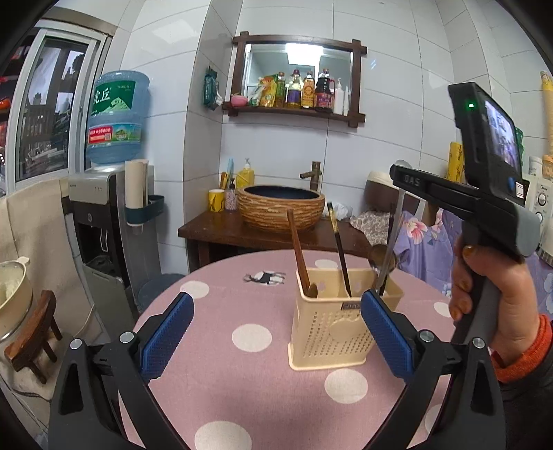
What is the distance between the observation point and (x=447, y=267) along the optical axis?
72.4 centimetres

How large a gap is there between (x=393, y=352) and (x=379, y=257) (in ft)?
0.747

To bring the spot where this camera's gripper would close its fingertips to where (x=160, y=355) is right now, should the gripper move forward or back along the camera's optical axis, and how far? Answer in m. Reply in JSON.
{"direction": "back", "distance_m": 0.063}

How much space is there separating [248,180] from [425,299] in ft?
3.200

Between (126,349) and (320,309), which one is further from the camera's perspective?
(320,309)

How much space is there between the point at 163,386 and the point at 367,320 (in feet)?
0.996

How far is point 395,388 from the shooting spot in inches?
9.07

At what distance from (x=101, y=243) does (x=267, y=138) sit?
0.973 meters

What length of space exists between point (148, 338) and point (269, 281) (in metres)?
0.466

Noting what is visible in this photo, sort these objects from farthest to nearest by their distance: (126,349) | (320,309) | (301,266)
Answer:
(301,266)
(320,309)
(126,349)

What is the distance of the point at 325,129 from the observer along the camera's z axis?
3.407ft

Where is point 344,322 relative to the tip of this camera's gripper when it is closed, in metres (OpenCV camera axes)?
(0.086, 0.079, 0.112)

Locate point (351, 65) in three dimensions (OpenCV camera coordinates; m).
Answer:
(0.415, -0.937, 0.863)

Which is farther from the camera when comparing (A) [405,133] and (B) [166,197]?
(A) [405,133]

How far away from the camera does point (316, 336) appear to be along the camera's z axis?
0.255m

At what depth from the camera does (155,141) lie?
2.459ft

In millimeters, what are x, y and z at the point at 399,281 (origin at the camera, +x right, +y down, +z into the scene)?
(363, 146, 547)

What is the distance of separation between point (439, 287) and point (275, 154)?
1.063m

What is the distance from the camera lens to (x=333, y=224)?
27.7 centimetres

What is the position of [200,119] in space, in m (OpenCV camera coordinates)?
(-0.349, -0.511, 0.819)

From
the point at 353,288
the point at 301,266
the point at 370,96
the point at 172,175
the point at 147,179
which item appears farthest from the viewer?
the point at 370,96

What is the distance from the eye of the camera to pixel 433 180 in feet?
0.384

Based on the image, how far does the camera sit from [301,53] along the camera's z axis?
88.6 cm

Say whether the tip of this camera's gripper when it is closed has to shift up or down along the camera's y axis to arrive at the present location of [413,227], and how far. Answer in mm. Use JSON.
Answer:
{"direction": "up", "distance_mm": 52}

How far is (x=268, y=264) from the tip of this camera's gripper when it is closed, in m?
0.476

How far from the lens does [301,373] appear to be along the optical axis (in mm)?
278

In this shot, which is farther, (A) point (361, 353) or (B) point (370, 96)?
(B) point (370, 96)
